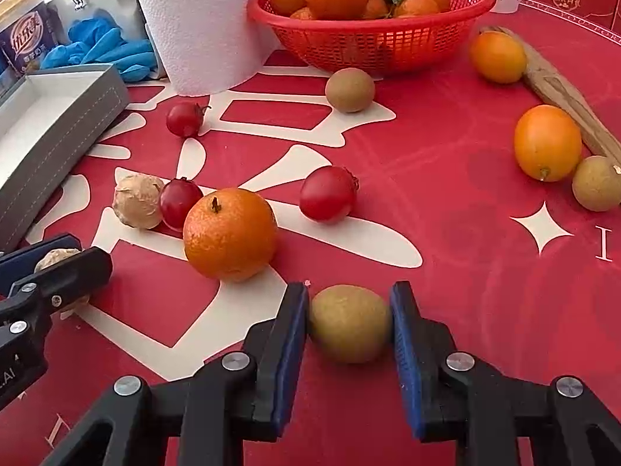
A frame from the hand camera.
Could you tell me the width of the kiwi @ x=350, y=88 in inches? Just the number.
1.1

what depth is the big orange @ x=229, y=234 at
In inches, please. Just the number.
4.7

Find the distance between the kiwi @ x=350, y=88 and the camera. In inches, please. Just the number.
7.3

